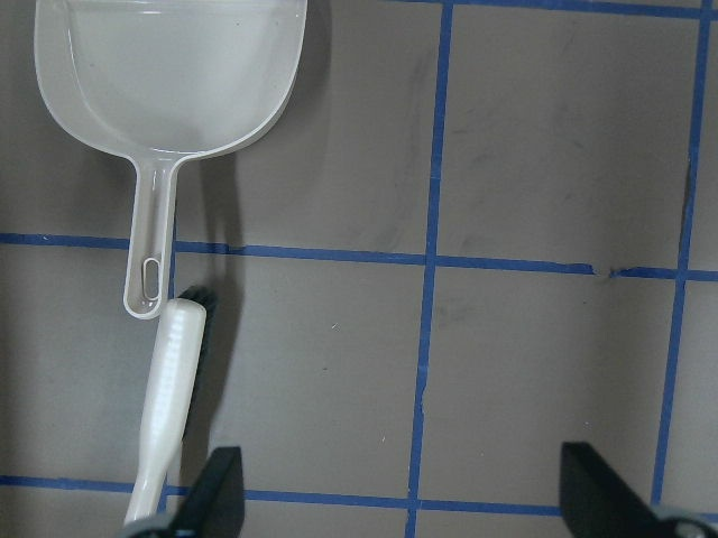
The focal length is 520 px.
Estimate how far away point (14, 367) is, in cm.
49.6
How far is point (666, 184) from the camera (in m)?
0.481
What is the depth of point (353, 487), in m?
0.505
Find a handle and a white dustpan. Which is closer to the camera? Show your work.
Handle: pixel (153, 215), depth ≈ 41.0 cm
White dustpan: pixel (163, 84), depth ≈ 47.3 cm
Compare the depths: 41.0 < 47.3
Closer: handle
